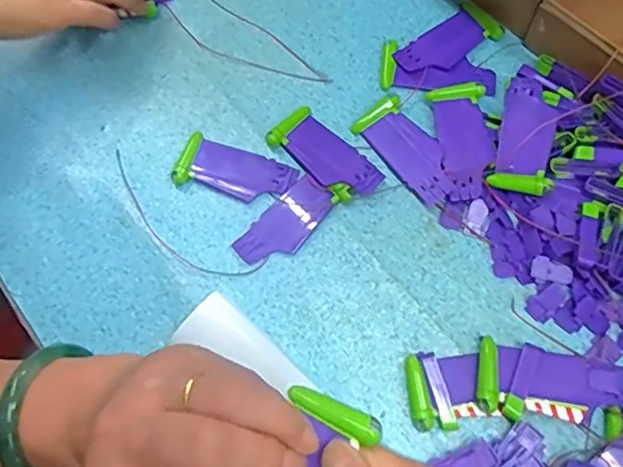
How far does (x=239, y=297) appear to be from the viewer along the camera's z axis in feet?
1.347

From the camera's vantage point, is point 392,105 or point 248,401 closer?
point 248,401

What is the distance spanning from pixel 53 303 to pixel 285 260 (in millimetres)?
168

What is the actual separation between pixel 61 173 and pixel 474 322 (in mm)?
324

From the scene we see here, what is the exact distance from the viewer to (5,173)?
452 mm

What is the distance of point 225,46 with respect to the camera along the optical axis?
47.0cm

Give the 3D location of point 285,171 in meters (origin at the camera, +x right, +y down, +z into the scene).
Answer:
(-0.019, -0.048, 0.431)

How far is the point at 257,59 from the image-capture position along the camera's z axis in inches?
18.30

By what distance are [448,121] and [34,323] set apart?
1.084 feet

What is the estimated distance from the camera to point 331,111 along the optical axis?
0.446 m

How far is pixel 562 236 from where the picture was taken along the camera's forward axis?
392 millimetres

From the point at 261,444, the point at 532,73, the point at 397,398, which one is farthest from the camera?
the point at 532,73

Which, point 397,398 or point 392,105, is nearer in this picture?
point 397,398

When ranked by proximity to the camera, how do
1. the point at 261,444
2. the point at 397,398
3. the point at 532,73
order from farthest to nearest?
the point at 532,73, the point at 397,398, the point at 261,444

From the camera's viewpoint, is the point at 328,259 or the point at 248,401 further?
the point at 328,259

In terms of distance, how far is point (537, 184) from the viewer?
388mm

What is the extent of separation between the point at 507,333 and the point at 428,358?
5.7cm

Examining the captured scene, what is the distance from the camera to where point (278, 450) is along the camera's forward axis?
9.54 inches

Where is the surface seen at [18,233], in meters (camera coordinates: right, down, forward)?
(-0.218, -0.003, 0.438)

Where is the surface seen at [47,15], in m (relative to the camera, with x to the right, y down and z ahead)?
(-0.199, -0.165, 0.420)

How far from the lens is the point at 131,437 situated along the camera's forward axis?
0.236 meters

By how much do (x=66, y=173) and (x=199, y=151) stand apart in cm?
10.5

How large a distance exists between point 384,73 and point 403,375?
0.737 ft
